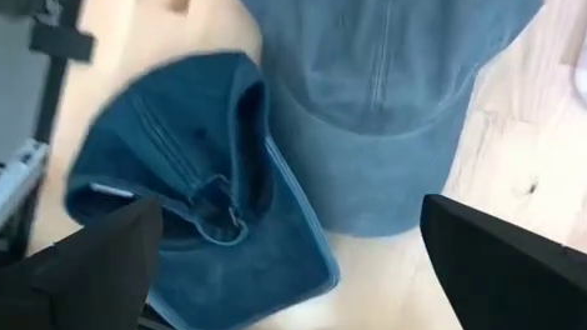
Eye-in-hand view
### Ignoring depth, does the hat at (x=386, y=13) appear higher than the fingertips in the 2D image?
yes

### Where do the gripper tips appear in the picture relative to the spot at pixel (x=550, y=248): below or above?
above

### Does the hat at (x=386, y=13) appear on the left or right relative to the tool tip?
right

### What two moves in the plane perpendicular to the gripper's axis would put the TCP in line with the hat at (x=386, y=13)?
7.5 centimetres to the right; 4.3 centimetres up

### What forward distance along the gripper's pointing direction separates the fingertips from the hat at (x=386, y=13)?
roughly 17.0 centimetres

